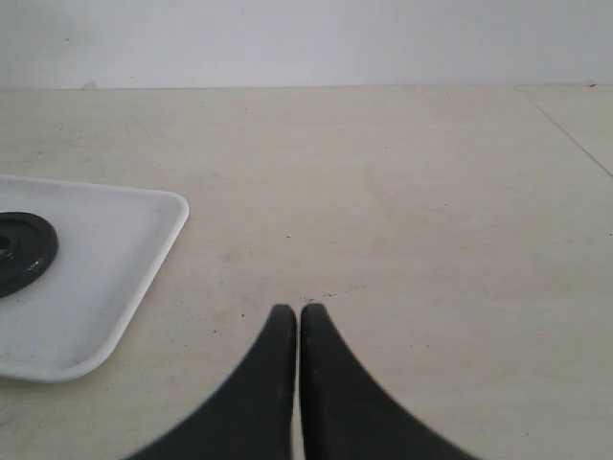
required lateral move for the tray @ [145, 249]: left
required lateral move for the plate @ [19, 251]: left
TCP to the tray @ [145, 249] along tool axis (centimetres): 24.5
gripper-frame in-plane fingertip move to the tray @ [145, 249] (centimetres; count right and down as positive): -12.5, 9.0
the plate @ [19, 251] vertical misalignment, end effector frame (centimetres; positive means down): 8.1
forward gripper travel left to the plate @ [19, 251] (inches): 8.8
